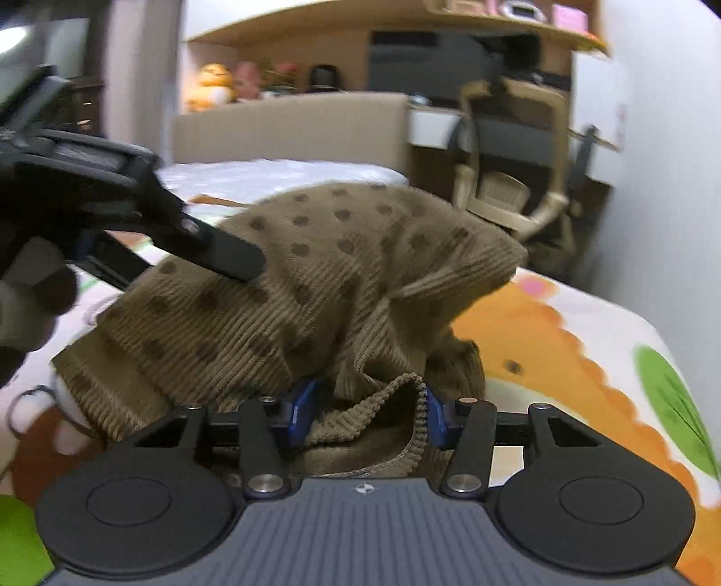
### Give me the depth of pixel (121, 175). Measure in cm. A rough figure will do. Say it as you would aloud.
Nine centimetres.

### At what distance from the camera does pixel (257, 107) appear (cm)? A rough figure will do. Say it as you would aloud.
One hundred forty-six centimetres.

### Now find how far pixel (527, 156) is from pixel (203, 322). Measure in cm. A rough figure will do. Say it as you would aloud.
One hundred forty-one centimetres.

